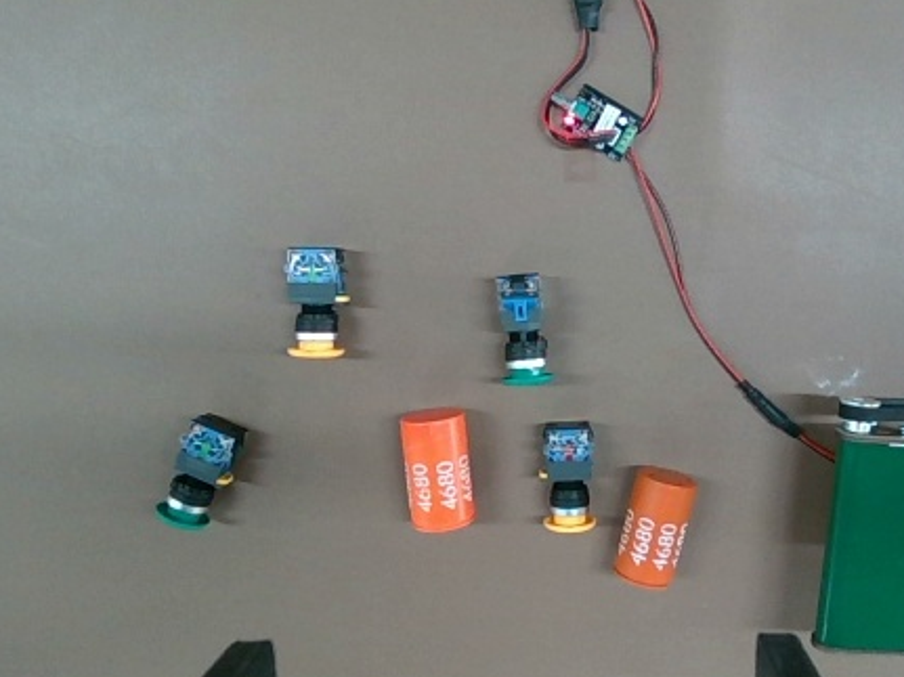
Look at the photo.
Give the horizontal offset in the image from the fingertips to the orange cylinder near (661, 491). 73 millimetres right
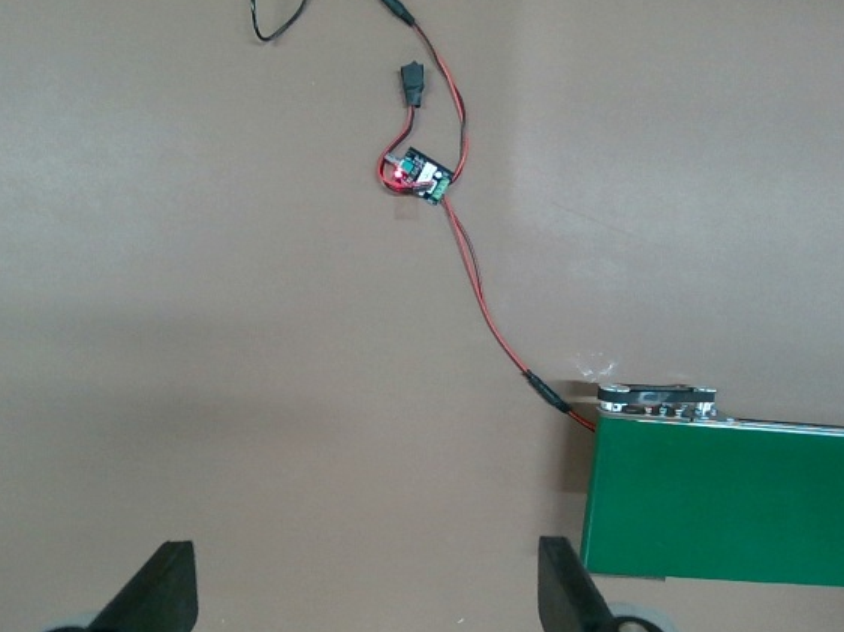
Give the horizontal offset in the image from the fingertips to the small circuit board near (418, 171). 20 millimetres right
